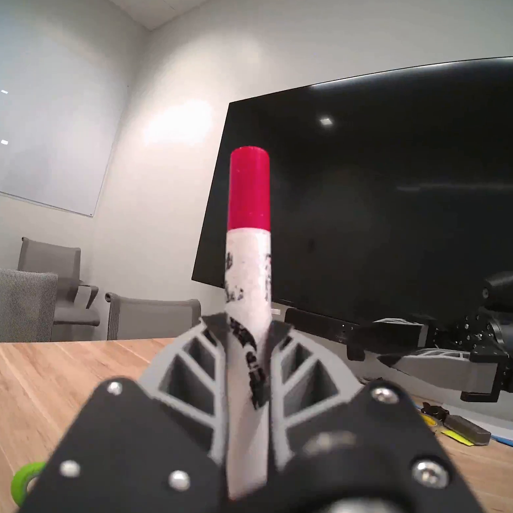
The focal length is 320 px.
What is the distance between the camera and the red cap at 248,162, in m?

0.123 metres

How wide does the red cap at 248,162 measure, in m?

0.015 metres

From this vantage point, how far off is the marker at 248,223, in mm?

117 millimetres

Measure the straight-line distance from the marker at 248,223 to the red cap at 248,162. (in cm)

2.5 centimetres

